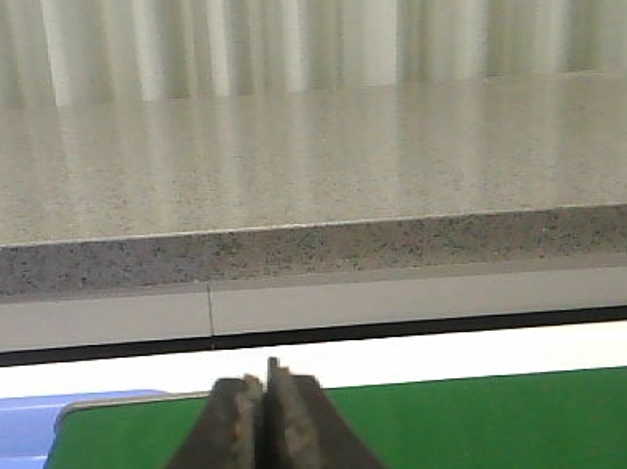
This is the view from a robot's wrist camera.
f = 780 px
Need the farther of the surface at 118,468 and the surface at 59,70 from the camera.
the surface at 59,70

Quick one: the surface at 158,97 nearer the lens than the surface at 190,201? Reply YES or NO.
NO

The surface at 392,34 — depth? Use cm.
104.1 centimeters

How much distance separates the camera from the surface at 389,5? Use cm.
102.8 centimeters

I'd like the distance from the camera to the surface at 390,263. Use cm.
57.8 centimeters

